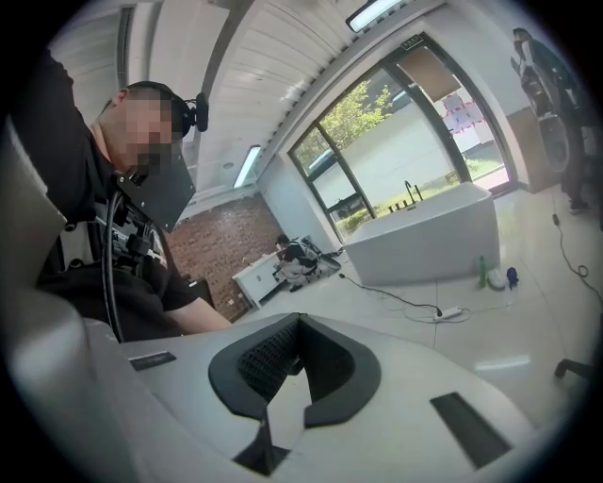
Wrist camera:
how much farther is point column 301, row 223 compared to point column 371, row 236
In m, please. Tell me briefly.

The gap is 3.81 metres.

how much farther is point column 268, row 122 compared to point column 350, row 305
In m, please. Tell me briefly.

The gap is 1.24 metres.

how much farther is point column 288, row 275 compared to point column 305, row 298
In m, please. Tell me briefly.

The gap is 0.98 metres.

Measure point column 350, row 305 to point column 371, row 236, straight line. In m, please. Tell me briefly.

Approximately 1.30 metres.

